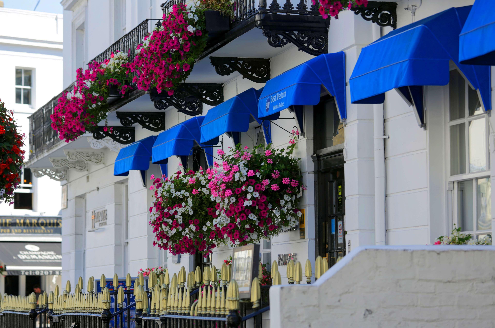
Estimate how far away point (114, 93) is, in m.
23.516
